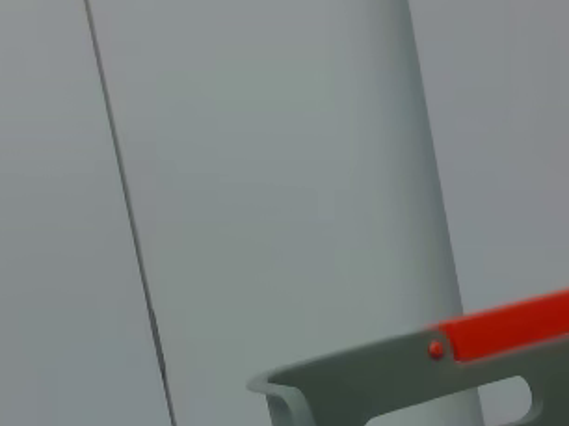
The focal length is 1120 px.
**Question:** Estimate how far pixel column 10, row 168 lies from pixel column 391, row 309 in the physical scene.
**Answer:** Roughly 337 mm.

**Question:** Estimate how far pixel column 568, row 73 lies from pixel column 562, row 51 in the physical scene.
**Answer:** Roughly 16 mm.

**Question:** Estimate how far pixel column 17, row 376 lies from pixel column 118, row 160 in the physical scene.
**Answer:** Roughly 177 mm.

